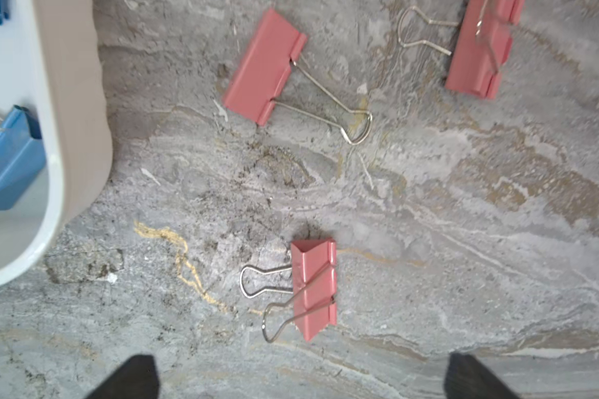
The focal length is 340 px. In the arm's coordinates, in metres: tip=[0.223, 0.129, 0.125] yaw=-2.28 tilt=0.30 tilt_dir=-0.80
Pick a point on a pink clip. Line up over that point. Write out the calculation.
Pink clip: pixel (313, 288)
Going straight down, the gripper lands at: (300, 234)
Offset right in the image ~ 0.007 m
Offset up in the image ~ -0.027 m
Image right, in the arm's axes = (cos(yaw), sin(yaw)) = (cos(-2.28), sin(-2.28)) = (-0.651, -0.759)
Image up, in the arm's axes = (-sin(yaw), cos(yaw)) = (0.759, -0.651)
Move = offset right * image right + offset up * image up = 0.007 * (-0.651, -0.759) + (-0.027) * (0.759, -0.651) = (-0.025, 0.012) m
New position = tip + move = (0.223, 0.129) + (-0.025, 0.012) = (0.198, 0.141) m
Distance to move = sqrt((-0.025)**2 + 0.012**2) = 0.028 m
Lined up to begin with (within 0.02 m)? 0.028 >= 0.02, so no
